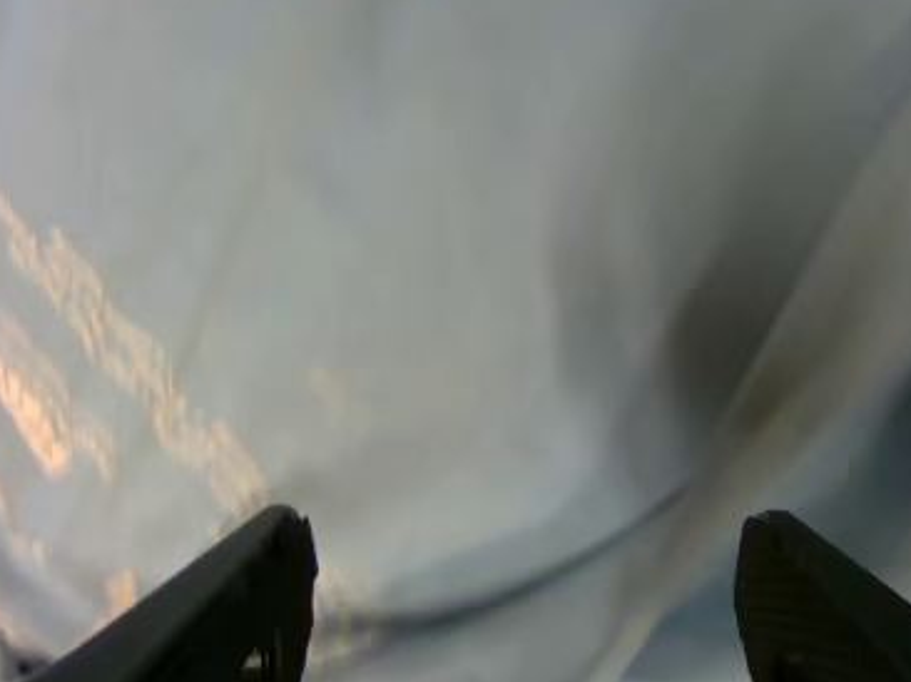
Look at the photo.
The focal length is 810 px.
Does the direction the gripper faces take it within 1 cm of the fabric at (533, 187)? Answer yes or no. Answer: No.
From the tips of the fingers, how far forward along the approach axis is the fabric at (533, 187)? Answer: Something like 6.1 cm.
